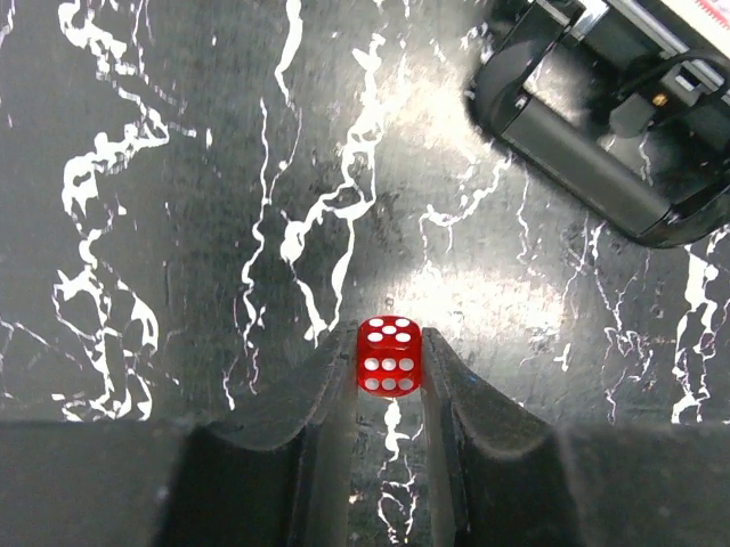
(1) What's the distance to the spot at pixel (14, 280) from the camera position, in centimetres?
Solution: 25.8
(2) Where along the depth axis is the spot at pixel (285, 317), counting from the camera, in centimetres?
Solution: 26.2
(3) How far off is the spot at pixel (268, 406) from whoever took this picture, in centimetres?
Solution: 8.7
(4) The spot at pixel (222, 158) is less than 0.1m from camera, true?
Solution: No
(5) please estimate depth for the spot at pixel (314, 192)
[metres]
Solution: 0.248
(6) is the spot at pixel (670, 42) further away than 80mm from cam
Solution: Yes
